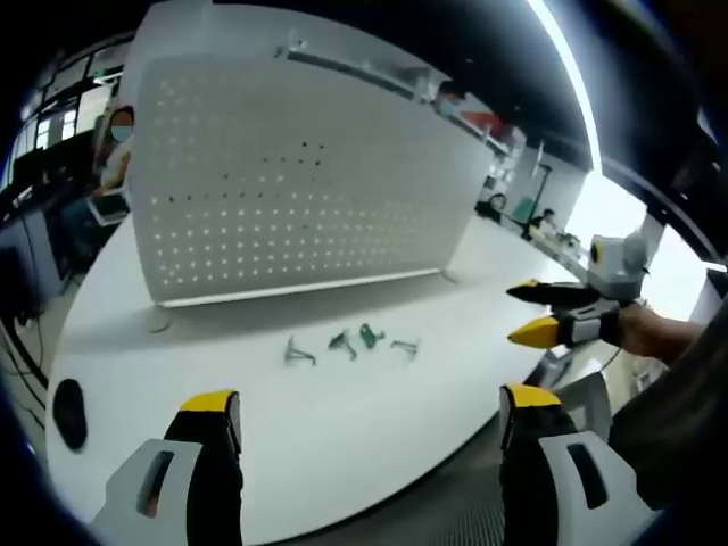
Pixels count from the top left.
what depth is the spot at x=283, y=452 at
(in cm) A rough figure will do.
20 cm
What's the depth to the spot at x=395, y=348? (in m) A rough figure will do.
0.38 m
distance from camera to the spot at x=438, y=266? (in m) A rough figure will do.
0.66 m
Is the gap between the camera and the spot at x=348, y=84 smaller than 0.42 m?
Yes
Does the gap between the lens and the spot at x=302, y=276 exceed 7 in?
Yes
